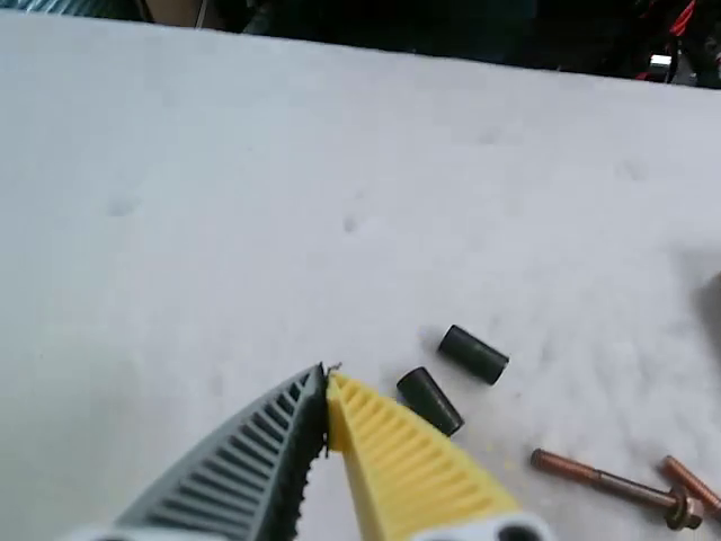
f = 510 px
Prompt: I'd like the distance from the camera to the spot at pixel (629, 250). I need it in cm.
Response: Maybe 30.1 centimeters.

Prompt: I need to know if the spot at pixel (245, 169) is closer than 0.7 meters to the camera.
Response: Yes

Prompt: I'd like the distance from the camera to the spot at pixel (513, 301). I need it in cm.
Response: It's about 28.0 centimeters away.

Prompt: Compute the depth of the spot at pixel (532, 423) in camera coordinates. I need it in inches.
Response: 9.8 inches or so.

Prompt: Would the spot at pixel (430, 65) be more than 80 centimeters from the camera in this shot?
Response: No

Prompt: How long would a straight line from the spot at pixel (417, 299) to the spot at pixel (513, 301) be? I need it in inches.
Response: My estimate is 2.1 inches.

